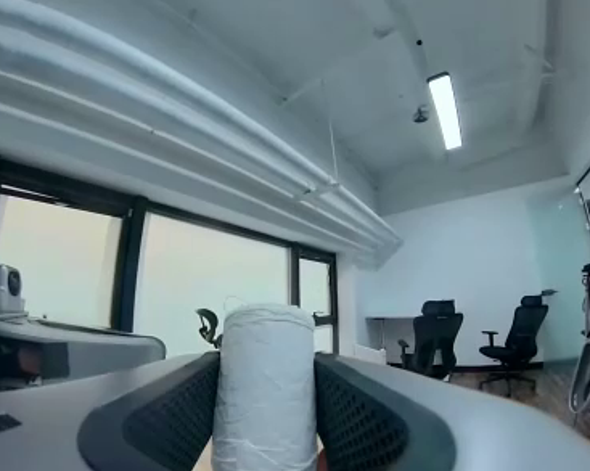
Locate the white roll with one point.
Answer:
(266, 396)

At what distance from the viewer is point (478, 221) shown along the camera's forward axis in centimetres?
304.1

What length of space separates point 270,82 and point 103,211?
1.912m

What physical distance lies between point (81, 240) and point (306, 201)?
5.467 feet

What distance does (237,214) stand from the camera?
1720 mm

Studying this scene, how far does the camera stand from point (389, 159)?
3.602 m

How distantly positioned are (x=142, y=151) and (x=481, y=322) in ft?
13.512

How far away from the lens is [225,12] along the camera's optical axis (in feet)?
4.609

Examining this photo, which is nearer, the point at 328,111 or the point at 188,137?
the point at 188,137

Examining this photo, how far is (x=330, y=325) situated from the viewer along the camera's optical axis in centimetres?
306.4

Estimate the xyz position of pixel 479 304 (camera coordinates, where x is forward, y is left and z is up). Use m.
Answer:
(2.845, -2.542, -0.942)

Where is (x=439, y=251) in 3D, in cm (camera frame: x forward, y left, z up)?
(331.4, -213.9, -24.0)

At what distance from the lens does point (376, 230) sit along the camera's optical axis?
9.697 ft

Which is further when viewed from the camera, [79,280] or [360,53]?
[360,53]

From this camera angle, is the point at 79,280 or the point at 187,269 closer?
the point at 79,280

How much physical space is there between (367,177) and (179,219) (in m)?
3.136

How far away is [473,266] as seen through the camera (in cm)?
299.3

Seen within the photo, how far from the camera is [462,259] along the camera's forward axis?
10.169 ft
